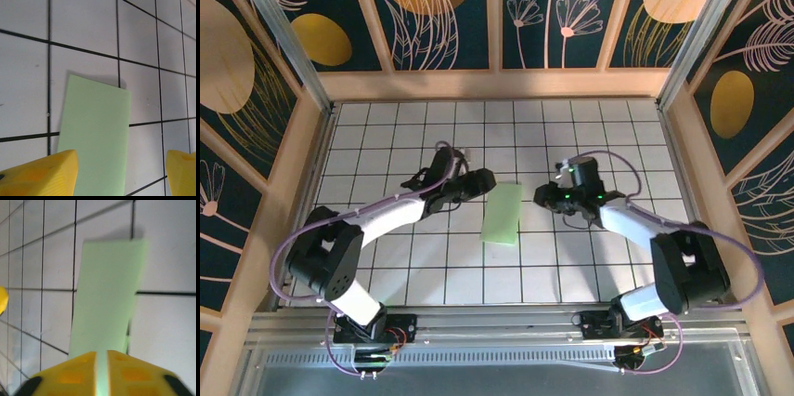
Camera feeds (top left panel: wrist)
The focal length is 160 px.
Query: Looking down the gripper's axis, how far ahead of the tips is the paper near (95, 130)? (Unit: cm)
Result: 9.7 cm
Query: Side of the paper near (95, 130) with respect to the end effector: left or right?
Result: left
